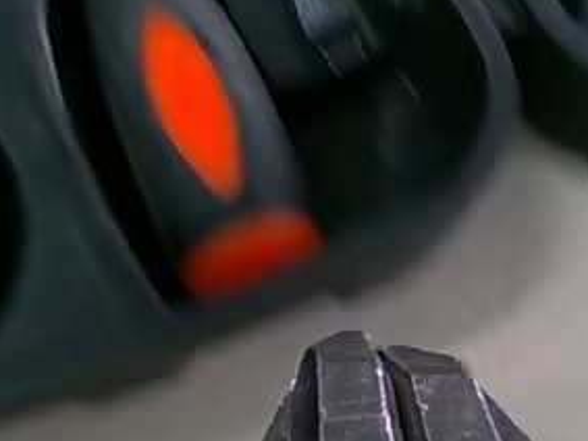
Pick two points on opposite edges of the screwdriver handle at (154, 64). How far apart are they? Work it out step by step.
Physical size ≈ 2.3 cm
Opposite edges: (102, 87), (234, 31)
Size in the image = √((234 − 102)² + (87 − 31)²) = 143 px
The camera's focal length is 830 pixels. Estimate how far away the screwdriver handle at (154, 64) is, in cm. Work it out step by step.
Depth = focal length × physical size / size in the image = 830 × 2.3 / 143 = 13.3 cm
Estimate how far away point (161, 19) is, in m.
0.130
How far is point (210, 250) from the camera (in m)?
0.120
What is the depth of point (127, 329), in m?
0.112
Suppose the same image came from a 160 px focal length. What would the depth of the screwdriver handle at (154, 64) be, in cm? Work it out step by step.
Depth = focal length × physical size / size in the image = 160 × 2.3 / 143 = 2.6 cm
